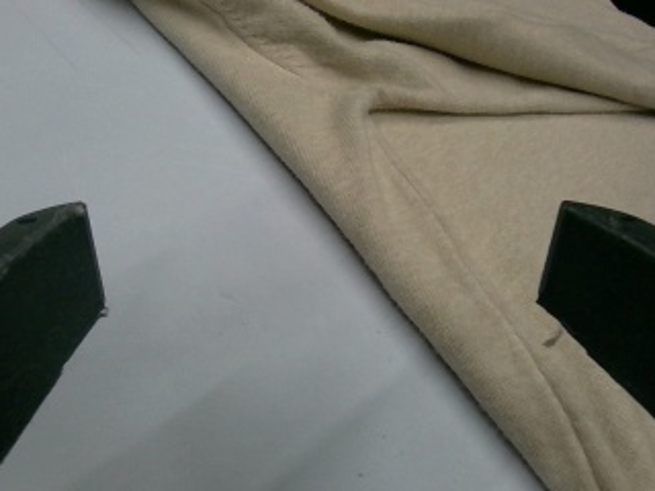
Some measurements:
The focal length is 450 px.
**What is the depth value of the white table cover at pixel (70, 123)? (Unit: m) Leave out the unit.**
0.173

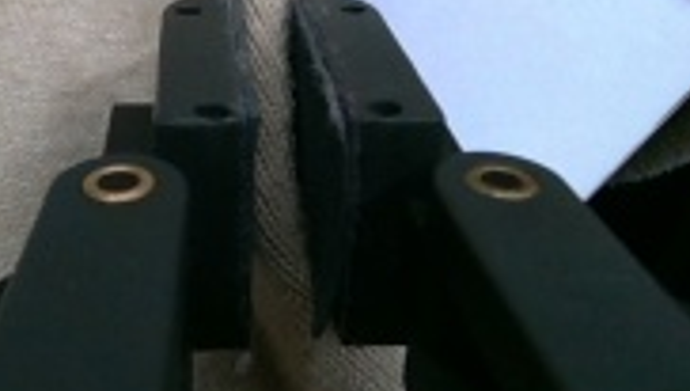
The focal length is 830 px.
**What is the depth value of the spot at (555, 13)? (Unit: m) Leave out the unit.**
0.142

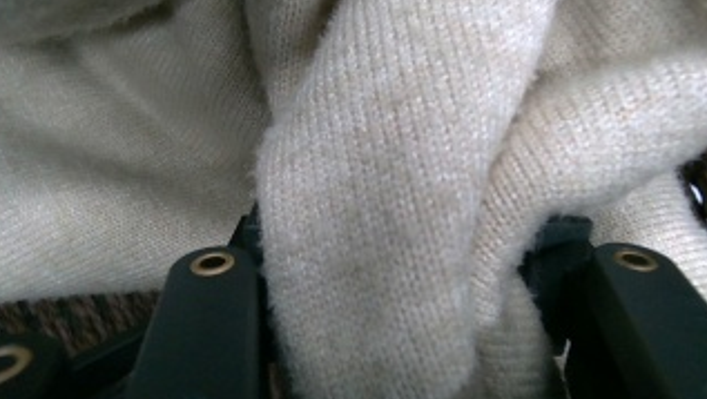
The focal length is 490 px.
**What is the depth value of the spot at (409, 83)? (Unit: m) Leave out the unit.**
0.068

